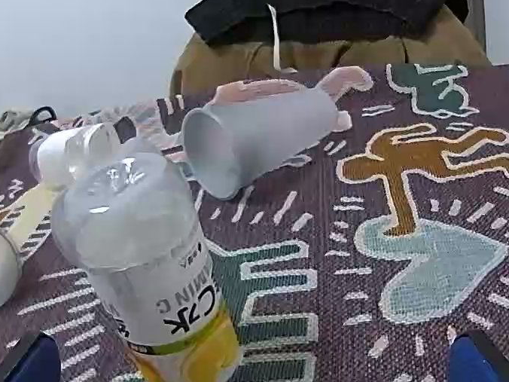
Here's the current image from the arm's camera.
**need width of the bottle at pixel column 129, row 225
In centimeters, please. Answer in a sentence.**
The real-world width of the bottle at pixel column 129, row 225 is close to 5.6 cm.

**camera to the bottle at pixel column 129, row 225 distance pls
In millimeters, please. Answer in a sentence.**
The distance between the lens and the bottle at pixel column 129, row 225 is 189 mm.

